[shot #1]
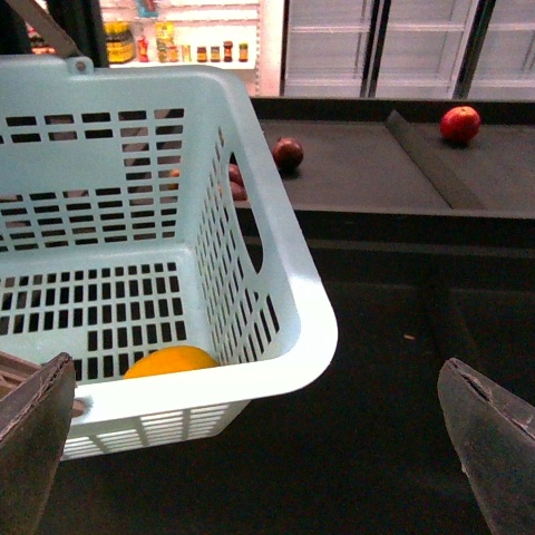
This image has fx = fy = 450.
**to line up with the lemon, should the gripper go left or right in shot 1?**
Left.

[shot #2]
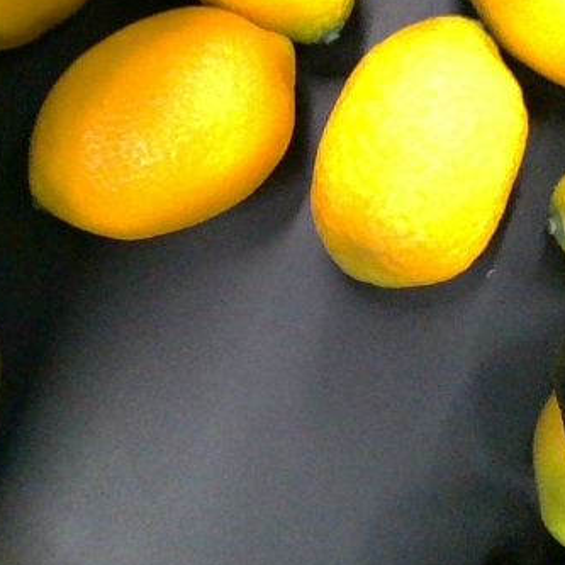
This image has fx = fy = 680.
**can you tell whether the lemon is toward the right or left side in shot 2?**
Right.

